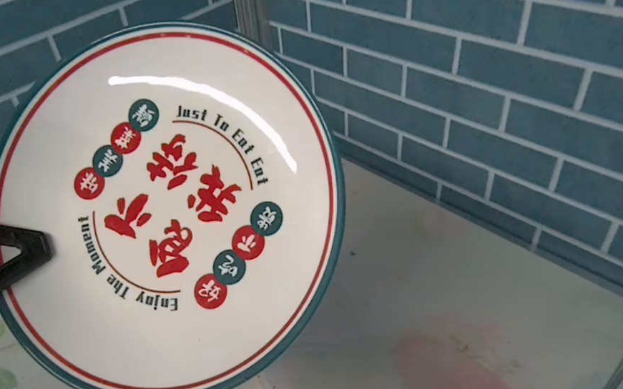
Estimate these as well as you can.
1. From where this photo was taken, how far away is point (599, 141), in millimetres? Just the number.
476
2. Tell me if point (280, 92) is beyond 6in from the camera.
Yes.
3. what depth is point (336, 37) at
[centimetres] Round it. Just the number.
65
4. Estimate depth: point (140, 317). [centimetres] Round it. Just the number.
24
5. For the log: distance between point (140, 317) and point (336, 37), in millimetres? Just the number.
490
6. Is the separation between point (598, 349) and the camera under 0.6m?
Yes.
